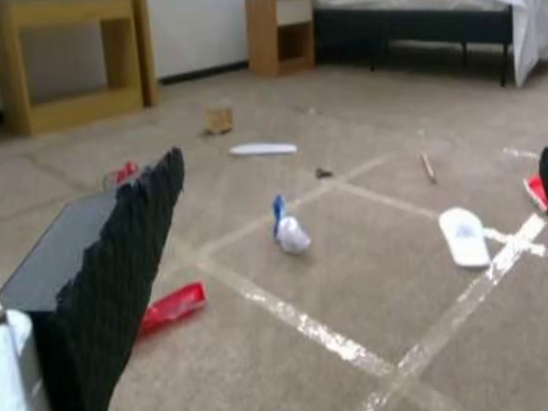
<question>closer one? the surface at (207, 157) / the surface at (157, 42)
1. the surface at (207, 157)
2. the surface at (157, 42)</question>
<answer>1.</answer>
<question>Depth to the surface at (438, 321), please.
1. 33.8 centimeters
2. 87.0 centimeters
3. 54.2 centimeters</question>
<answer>2.</answer>
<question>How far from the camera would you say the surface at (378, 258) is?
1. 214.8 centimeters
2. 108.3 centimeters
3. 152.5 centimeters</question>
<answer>2.</answer>
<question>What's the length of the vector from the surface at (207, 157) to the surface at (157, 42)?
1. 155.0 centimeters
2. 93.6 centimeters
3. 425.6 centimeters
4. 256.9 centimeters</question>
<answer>1.</answer>
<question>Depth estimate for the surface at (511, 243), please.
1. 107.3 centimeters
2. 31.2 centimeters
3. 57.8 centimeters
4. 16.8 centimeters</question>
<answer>1.</answer>
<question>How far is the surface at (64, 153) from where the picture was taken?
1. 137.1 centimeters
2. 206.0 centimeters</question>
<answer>2.</answer>
